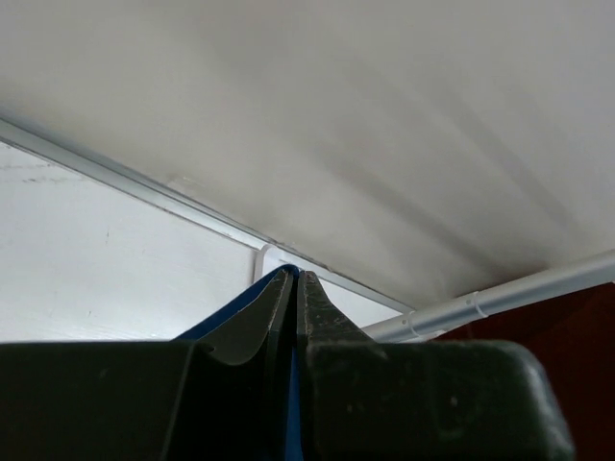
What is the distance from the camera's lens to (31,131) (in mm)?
443

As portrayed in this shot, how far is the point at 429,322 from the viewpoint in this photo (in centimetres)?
32.9

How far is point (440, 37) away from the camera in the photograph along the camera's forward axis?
1.194 ft

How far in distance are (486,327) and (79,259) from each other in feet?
2.321

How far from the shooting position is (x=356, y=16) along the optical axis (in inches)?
13.69

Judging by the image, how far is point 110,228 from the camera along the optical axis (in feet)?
1.497

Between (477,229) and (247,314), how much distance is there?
60.5 centimetres

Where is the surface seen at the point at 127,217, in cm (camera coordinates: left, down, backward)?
(23.3, -2.3, -47.6)

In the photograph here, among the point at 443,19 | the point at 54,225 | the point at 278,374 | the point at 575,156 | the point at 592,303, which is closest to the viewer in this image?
the point at 278,374

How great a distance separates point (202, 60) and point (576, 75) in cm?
39.7

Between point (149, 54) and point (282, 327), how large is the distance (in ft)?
1.266

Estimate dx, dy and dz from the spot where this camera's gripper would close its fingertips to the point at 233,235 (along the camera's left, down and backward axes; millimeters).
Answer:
(111, -16, -428)

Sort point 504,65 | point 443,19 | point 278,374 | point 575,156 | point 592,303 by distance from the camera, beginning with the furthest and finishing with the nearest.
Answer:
1. point 592,303
2. point 575,156
3. point 504,65
4. point 443,19
5. point 278,374

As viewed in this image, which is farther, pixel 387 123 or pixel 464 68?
pixel 387 123

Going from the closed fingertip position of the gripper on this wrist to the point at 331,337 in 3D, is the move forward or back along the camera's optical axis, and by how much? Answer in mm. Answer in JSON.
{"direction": "back", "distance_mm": 69}

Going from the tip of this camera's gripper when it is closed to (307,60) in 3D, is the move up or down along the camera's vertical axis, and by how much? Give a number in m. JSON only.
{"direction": "up", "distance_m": 0.196}

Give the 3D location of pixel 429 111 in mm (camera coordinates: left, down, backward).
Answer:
(-138, -144, -436)

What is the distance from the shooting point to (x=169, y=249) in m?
0.498

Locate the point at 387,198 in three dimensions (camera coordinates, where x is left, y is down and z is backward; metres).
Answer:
(-0.115, -0.056, -0.561)

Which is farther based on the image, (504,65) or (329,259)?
(329,259)

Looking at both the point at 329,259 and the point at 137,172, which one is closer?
the point at 137,172

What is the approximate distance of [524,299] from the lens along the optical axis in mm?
282

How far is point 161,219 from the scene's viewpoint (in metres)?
0.508

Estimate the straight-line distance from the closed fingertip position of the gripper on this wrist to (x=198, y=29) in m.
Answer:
0.316

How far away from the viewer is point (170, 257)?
1.615 feet

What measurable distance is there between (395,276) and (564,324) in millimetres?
299

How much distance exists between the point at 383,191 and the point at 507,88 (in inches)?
7.95
